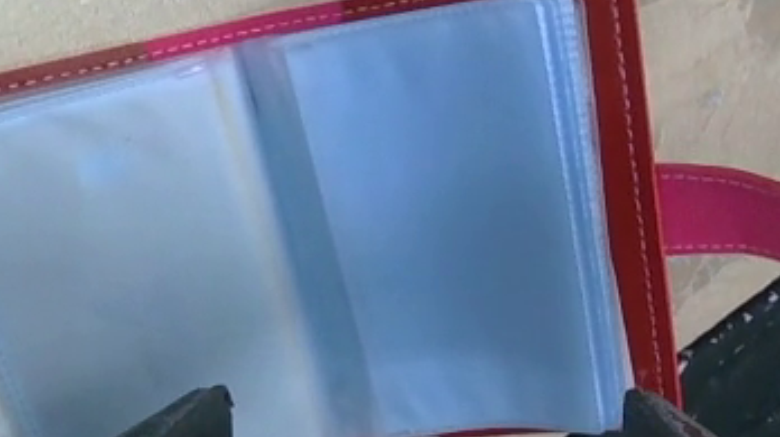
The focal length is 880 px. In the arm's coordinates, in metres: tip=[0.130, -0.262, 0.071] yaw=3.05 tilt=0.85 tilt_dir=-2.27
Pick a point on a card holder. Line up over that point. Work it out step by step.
Card holder: pixel (335, 222)
Spot straight below the gripper: (299, 339)
Gap right in the picture ≈ 0.008 m
Gap up in the picture ≈ 0.026 m
Picture right, in the arm's axes = (cos(yaw), sin(yaw)) = (cos(3.05), sin(3.05)) = (-0.996, 0.091)
Picture up, in the arm's axes = (-sin(yaw), cos(yaw)) = (-0.091, -0.996)
Move = gap right * picture right + gap up * picture up = 0.008 * (-0.996, 0.091) + 0.026 * (-0.091, -0.996) = (-0.010, -0.025) m
Goal = tip + move = (0.130, -0.262) + (-0.010, -0.025) = (0.120, -0.287) m
Length of the move = sqrt((-0.010)^2 + (-0.025)^2) = 0.027 m
Already lined up (within 0.02 m)? 0.027 >= 0.02, so no
